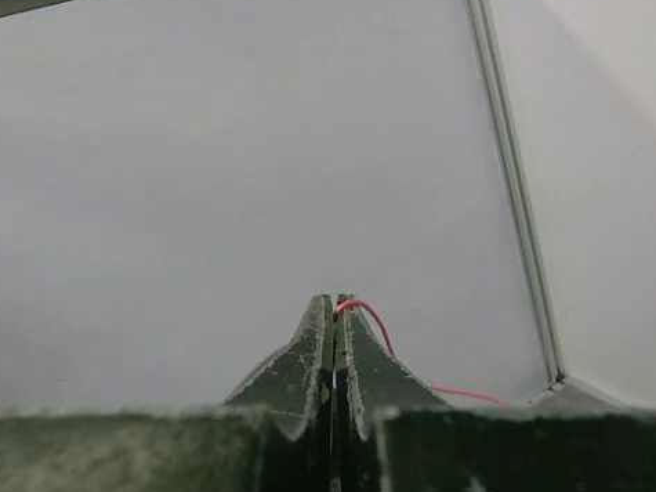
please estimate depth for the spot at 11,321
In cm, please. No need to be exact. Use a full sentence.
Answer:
From where the picture was taken, the spot at 11,321 is about 76 centimeters away.
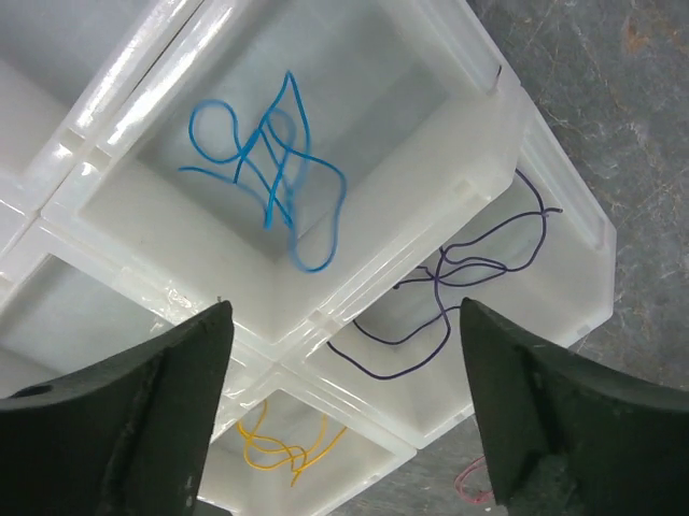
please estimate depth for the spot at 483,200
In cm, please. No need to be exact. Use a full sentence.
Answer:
From where the picture was taken, the spot at 483,200 is about 18 centimeters away.
